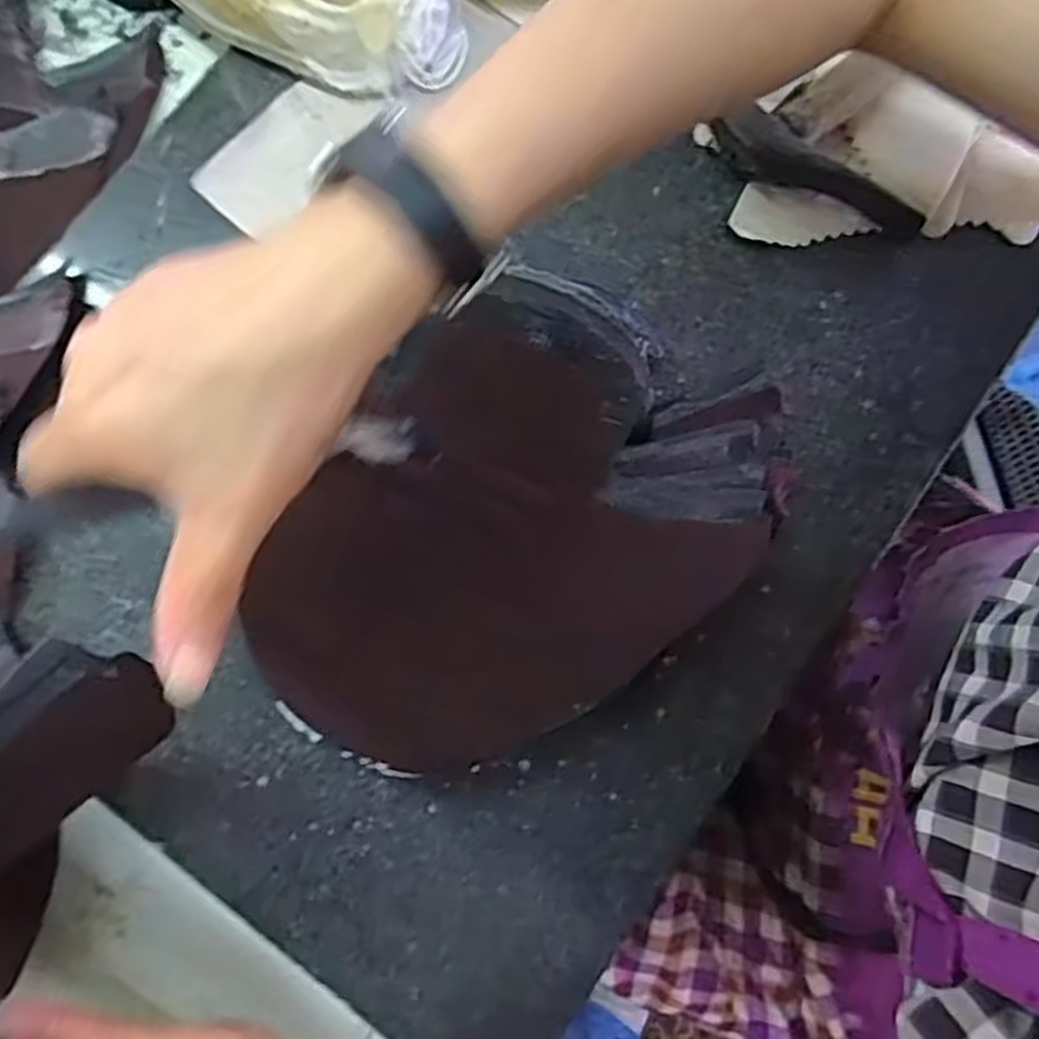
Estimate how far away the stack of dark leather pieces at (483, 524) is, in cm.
35.0
